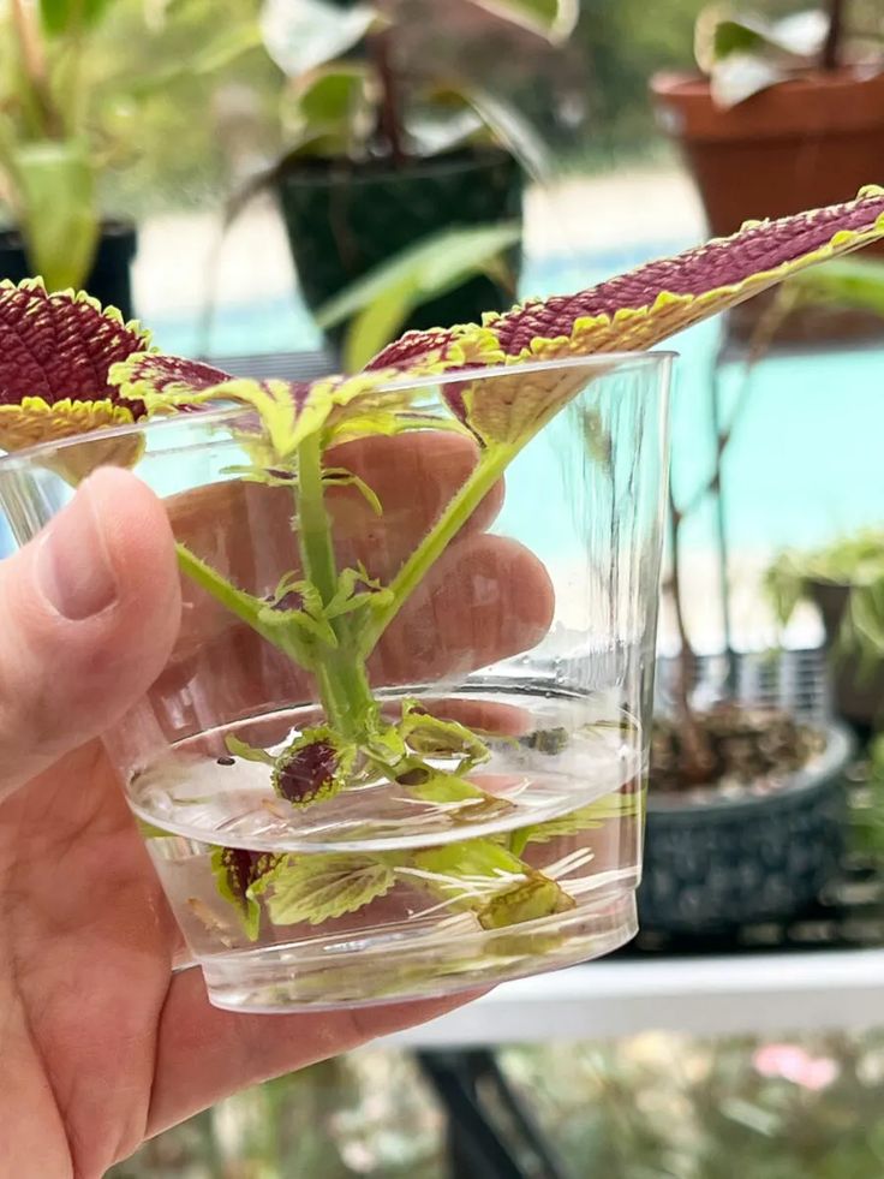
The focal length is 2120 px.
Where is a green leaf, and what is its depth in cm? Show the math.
Location: (412, 285)
Opposite edges: (323, 328), (515, 222)
Apparent size = sqrt((515 - 323)**2 + (328 - 222)**2) = 219 px
Physical size ~ 11.2 cm
Depth = focal length * physical size / apparent size = 2120 * 11.2 / 219 = 108.4 cm
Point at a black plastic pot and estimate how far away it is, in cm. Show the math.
Location: (394, 222)
Opposite edges: (286, 227), (519, 218)
Apparent size = sqrt((519 - 286)**2 + (227 - 218)**2) = 233 px
Physical size ~ 13.9 cm
Depth = focal length * physical size / apparent size = 2120 * 13.9 / 233 = 126.5 cm
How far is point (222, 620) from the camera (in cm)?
75.3
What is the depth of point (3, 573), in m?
0.73
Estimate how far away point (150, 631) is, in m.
0.72
